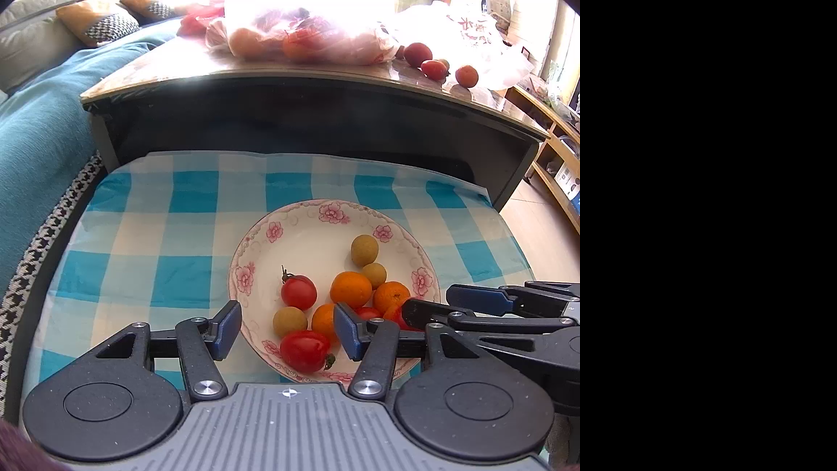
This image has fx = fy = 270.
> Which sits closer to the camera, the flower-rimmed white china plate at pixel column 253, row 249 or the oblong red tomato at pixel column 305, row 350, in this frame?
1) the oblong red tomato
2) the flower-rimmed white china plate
1
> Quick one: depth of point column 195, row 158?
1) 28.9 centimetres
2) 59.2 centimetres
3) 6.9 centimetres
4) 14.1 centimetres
1
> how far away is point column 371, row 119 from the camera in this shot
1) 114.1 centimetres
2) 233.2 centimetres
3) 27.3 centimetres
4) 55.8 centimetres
3
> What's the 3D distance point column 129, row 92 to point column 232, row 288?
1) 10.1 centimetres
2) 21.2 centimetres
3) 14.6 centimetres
2
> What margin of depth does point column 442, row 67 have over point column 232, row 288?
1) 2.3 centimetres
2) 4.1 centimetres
2
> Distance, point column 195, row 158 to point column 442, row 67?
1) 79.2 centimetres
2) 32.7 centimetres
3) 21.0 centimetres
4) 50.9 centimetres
2
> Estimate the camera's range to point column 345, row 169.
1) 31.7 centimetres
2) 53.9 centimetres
1
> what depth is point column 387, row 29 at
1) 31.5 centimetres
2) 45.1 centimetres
1
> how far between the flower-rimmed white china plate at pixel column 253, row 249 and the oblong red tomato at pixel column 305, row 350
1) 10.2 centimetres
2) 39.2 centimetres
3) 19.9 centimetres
1
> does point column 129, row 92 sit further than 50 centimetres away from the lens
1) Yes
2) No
2
